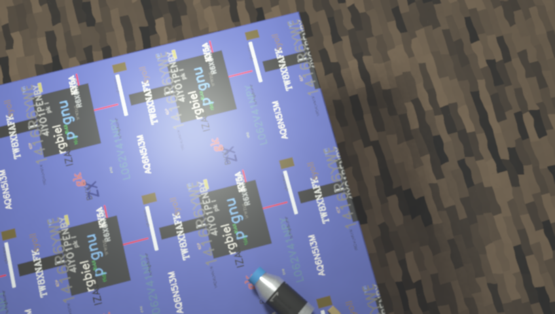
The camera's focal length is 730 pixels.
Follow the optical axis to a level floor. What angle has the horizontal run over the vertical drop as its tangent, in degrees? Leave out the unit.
12
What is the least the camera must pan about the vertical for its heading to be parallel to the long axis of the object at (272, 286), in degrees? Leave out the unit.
49
